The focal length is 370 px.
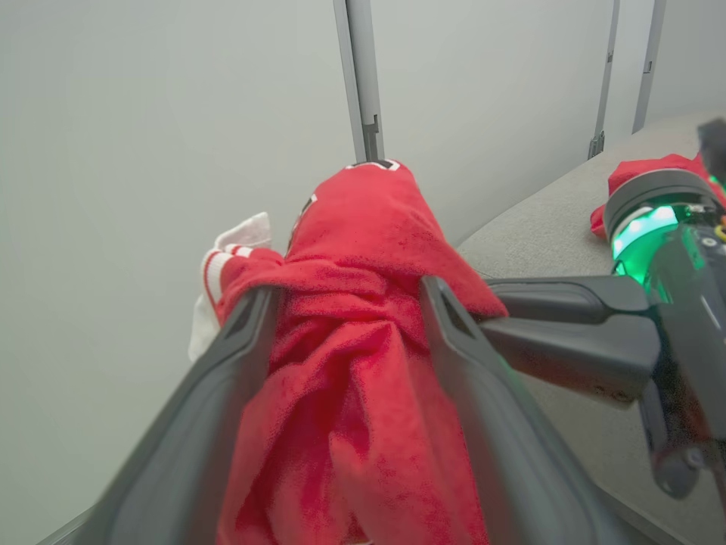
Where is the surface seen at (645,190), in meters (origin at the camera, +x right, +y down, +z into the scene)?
(0.117, -0.034, 0.149)

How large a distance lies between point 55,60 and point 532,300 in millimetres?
530

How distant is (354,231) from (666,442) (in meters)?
0.100

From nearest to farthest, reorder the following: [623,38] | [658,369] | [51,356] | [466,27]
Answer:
[658,369] < [51,356] < [466,27] < [623,38]

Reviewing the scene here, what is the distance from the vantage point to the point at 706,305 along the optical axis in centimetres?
9.6

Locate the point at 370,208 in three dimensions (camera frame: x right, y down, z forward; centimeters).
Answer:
(0.3, -2.0, 11.4)

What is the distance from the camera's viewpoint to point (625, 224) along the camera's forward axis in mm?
150

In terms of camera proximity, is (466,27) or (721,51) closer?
(466,27)

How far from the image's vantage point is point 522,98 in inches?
38.84

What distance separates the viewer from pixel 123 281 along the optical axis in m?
0.502

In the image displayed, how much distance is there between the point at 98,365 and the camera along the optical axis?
0.517 m

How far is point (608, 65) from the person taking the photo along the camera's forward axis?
1261 millimetres

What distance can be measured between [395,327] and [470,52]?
894mm

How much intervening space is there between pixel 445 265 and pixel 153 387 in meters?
0.620

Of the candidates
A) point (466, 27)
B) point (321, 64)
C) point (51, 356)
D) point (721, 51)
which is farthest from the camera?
point (721, 51)

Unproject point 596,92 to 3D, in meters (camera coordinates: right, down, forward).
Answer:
(0.824, -0.634, 1.261)

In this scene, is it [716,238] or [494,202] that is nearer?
[716,238]

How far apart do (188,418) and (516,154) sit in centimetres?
117.3

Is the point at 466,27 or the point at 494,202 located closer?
the point at 466,27

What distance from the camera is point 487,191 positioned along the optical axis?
1034 mm

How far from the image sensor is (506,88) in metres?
0.929

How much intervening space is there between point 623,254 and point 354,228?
0.385 feet

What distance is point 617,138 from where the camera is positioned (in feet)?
4.543
